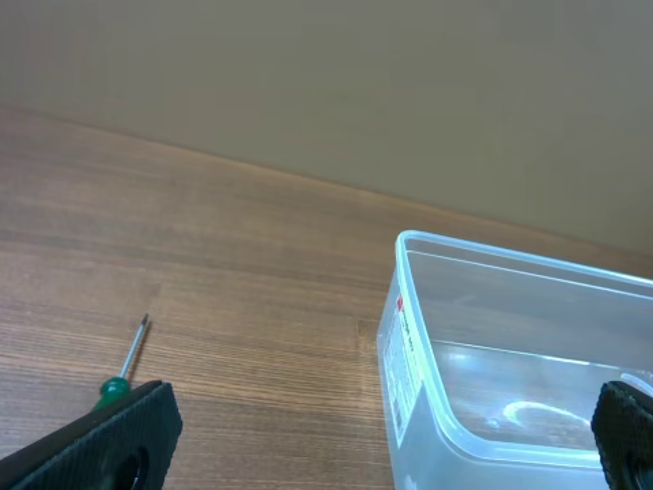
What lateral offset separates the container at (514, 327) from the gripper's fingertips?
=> 11.0 centimetres right.
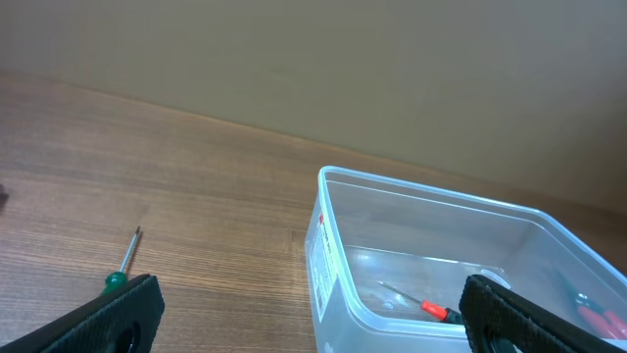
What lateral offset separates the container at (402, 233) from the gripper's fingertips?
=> 10.7 centimetres right.
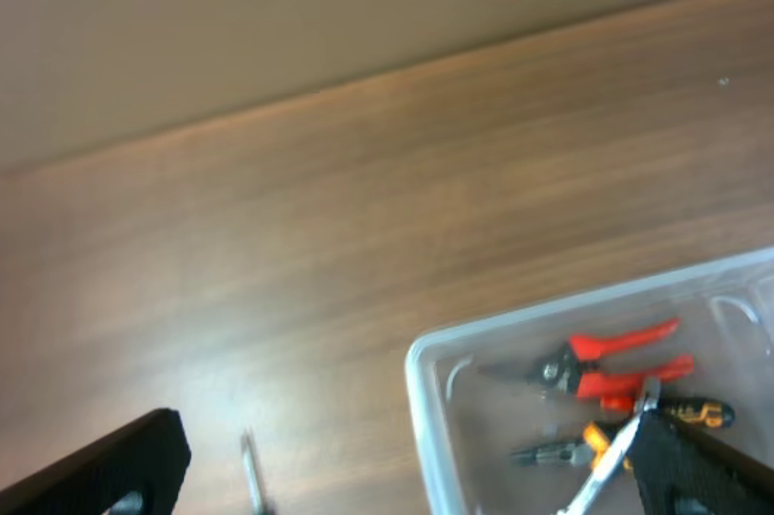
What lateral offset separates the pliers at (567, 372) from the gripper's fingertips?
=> 12.6 centimetres right.
